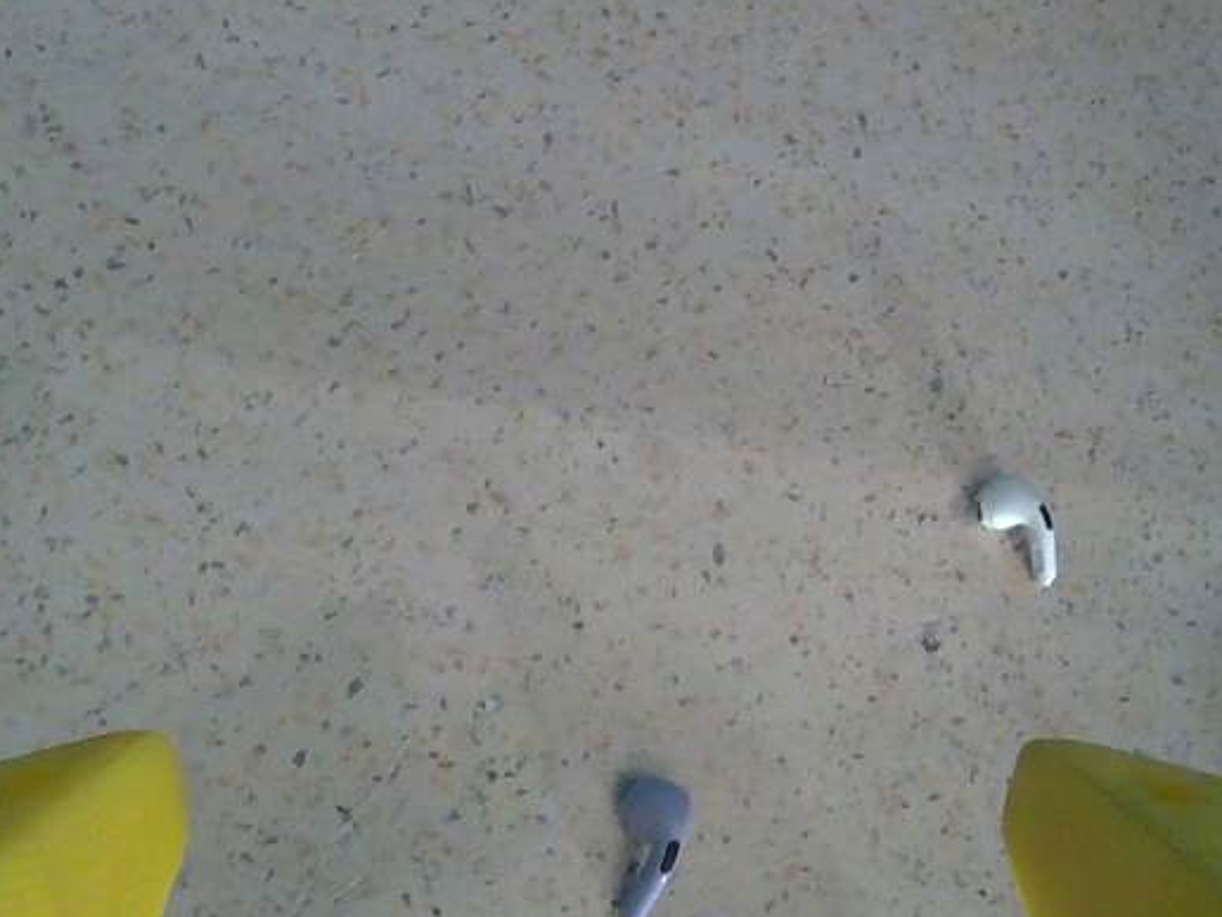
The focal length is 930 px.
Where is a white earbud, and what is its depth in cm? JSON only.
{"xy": [1010, 503], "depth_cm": 25.5}
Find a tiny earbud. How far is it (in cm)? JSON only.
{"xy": [652, 806], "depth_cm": 21.2}
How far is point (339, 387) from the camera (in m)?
0.223
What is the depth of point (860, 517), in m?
0.250
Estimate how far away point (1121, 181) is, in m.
0.300
